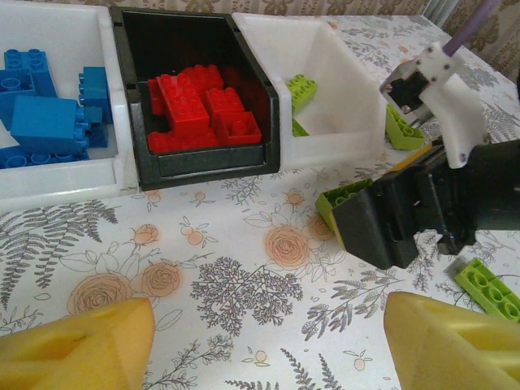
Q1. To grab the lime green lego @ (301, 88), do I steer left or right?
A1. Right

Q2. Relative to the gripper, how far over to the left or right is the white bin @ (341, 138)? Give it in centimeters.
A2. Right: 7.4 centimeters

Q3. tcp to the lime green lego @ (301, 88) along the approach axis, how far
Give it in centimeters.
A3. 33.3 centimeters

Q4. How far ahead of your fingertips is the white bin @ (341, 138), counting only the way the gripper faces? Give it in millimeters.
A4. 232 millimeters

